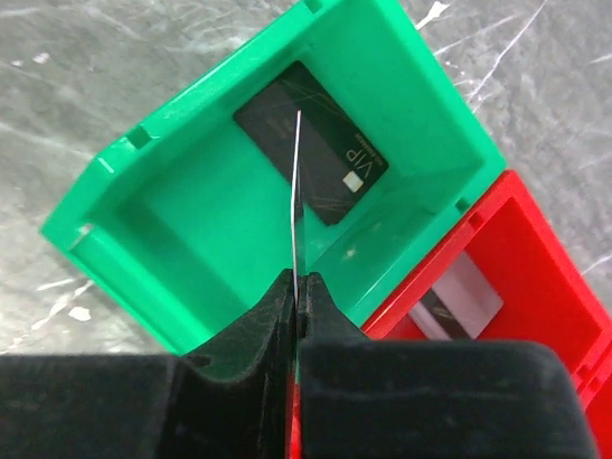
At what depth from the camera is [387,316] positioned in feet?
0.637

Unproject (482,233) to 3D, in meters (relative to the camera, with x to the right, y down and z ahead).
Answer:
(0.106, 0.002, 0.262)

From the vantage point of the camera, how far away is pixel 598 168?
1.112 feet

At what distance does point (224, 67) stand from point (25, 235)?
13.5cm

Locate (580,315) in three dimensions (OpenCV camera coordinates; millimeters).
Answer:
(156, 49, 244)

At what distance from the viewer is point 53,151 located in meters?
0.221

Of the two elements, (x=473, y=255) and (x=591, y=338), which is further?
(x=473, y=255)

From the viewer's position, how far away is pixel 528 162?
31.7 centimetres

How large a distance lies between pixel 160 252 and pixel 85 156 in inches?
2.43

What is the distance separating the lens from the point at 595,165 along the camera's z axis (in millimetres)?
338

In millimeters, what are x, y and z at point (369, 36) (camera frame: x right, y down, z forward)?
(30, -91, 204)

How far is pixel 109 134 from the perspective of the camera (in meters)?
0.229

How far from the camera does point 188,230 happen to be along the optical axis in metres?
0.243

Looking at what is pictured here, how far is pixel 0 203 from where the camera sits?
0.706 feet

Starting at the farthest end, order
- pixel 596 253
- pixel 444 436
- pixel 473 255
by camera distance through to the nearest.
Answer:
pixel 596 253 > pixel 473 255 > pixel 444 436

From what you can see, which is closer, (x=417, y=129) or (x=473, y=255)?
(x=417, y=129)

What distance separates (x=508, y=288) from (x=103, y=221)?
0.243 meters

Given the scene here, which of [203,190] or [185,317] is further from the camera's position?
[203,190]

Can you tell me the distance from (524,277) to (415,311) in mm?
69

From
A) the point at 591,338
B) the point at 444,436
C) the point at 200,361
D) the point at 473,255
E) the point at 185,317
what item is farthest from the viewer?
the point at 473,255

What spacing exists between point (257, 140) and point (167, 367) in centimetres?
22.6

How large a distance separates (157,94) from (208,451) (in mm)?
226

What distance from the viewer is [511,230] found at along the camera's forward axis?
237 mm
